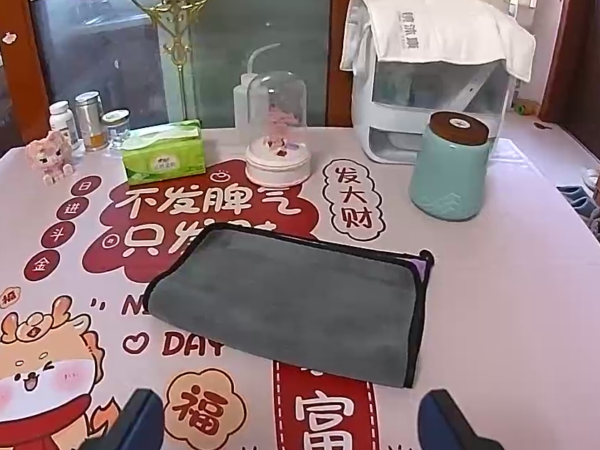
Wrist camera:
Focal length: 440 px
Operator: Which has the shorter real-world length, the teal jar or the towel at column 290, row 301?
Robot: The teal jar.
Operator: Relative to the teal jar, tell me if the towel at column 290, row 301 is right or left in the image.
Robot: Left.
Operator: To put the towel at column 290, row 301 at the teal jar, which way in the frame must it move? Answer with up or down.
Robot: Up.
